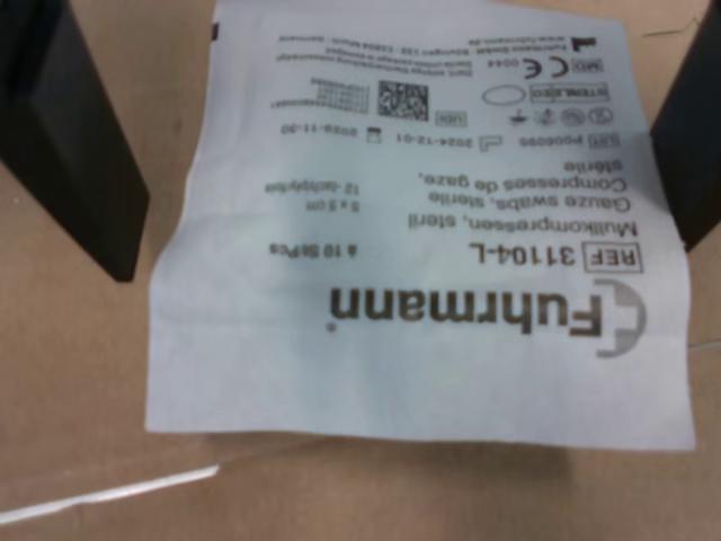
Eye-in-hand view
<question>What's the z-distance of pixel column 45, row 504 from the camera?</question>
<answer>approximately 11.2 centimetres</answer>
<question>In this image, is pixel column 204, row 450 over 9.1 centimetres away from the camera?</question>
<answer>yes</answer>
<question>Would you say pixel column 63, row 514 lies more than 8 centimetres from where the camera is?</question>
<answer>yes</answer>
